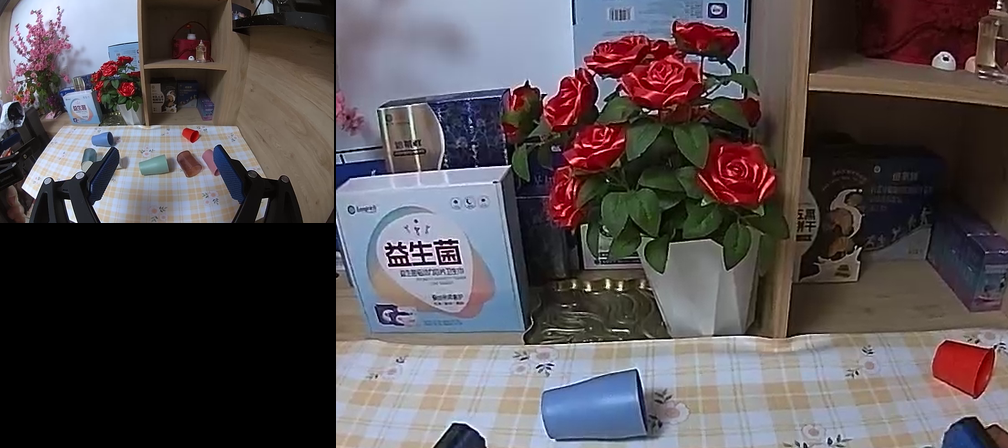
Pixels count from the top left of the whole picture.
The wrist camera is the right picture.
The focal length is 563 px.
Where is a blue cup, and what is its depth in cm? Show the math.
Position in the image: (594, 406)
Endpoints: (586, 378), (601, 442)
Size in the image = √((601 − 586)² + (442 − 378)²) = 66 px
True size ≈ 6.9 cm
Depth = focal length × true size / size in the image = 563 × 6.9 / 66 = 58.9 cm
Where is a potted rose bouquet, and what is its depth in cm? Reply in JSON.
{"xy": [679, 168], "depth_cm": 59.4}
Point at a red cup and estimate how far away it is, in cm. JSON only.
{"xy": [964, 366], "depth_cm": 63.8}
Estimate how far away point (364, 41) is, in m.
0.84
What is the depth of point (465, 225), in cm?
71.9
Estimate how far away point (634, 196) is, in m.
0.56
